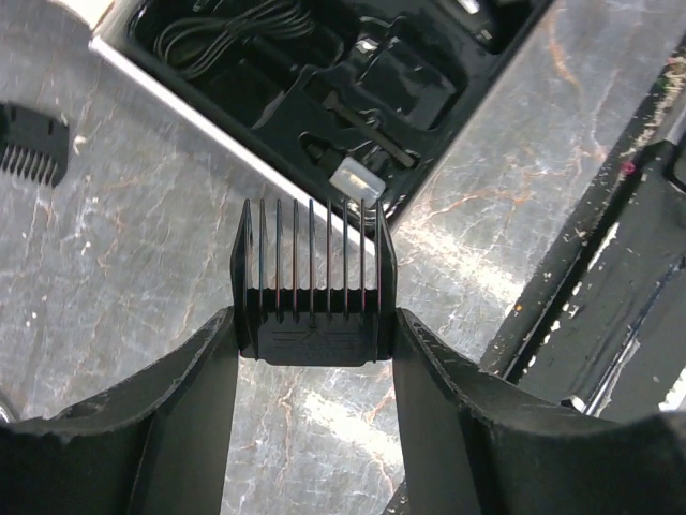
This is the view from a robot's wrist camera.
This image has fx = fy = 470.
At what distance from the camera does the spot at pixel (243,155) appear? Approximately 10.5 inches
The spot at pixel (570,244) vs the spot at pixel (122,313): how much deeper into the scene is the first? Approximately 2.0 inches
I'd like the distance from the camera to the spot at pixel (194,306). Approximately 12.8 inches
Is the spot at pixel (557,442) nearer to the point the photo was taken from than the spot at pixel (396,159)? Yep
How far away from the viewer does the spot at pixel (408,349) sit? Approximately 4.3 inches
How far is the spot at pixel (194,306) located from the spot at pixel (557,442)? Approximately 12.1 inches
